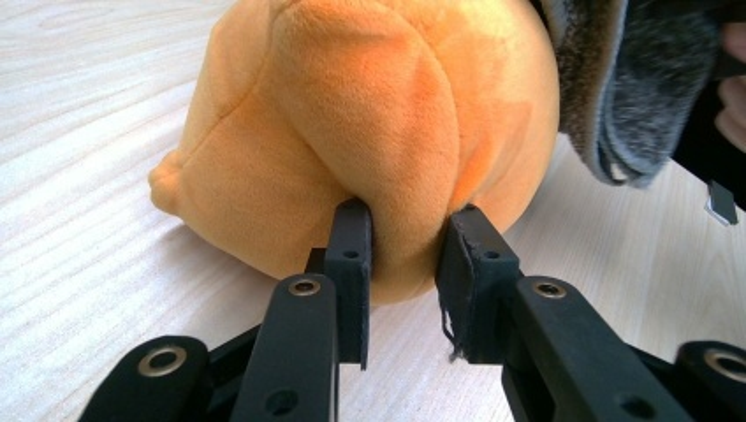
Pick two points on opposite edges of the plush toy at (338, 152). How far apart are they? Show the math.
Actual size ≈ 11.9 cm
Edges: (169, 152), (549, 152)
Size in pixels = 549 - 169 = 380 px
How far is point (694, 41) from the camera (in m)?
0.14
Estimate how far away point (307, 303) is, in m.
0.07
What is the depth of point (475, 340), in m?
0.08
